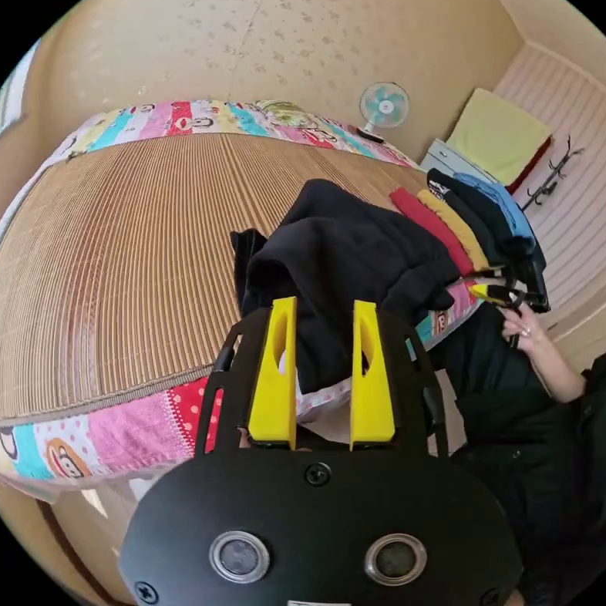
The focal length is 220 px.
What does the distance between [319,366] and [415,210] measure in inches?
26.47

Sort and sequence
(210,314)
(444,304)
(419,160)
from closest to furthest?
(210,314)
(444,304)
(419,160)

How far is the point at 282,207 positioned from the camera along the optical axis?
519mm

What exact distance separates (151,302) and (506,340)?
2.799 feet

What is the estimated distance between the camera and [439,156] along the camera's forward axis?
74.62 inches

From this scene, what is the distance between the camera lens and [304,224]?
348 millimetres

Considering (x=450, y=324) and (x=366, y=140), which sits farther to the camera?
(x=366, y=140)

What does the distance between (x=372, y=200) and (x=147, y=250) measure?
70.8 centimetres

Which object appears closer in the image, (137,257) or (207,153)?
(137,257)

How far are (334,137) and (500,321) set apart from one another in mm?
1336

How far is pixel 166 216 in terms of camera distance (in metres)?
0.40

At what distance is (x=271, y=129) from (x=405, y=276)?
1102 mm

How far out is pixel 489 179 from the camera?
59.10 inches

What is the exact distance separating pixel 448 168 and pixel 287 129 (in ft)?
6.64

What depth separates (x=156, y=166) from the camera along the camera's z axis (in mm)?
505

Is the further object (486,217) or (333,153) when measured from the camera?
(333,153)

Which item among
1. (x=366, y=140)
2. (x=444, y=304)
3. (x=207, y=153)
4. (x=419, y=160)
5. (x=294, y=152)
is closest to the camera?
(x=444, y=304)

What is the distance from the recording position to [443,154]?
1.85 meters

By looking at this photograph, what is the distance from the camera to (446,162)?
185.7 cm

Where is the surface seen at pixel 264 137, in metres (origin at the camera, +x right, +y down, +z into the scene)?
(-0.192, -0.738, 0.813)

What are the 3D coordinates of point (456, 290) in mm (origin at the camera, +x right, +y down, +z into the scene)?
(432, -38, 515)

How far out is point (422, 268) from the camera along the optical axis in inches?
15.63

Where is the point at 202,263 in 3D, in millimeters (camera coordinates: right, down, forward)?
(-178, -69, 361)
